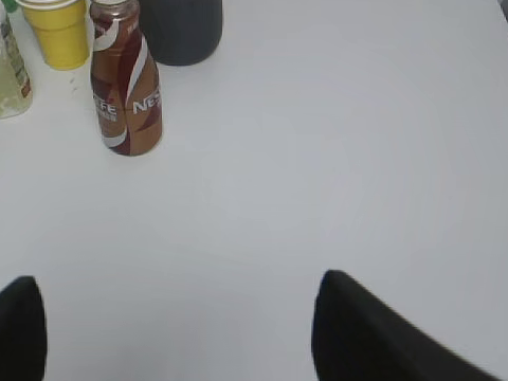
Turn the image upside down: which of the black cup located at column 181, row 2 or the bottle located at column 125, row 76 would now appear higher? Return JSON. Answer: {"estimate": "the bottle"}
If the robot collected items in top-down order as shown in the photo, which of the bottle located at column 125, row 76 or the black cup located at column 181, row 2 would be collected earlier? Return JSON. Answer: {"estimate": "the black cup"}
